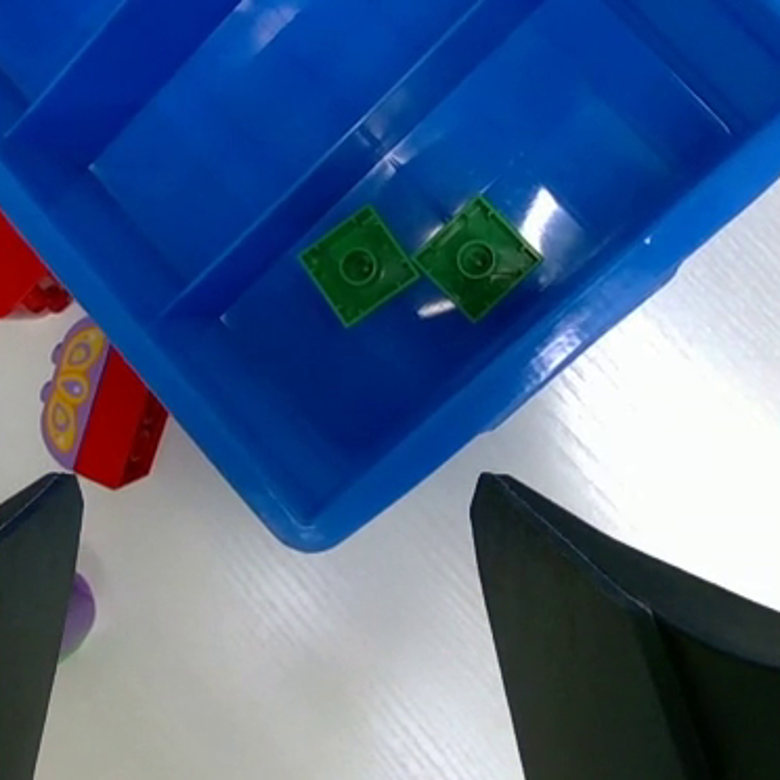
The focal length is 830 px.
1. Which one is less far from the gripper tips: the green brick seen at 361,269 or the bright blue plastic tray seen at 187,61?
green brick
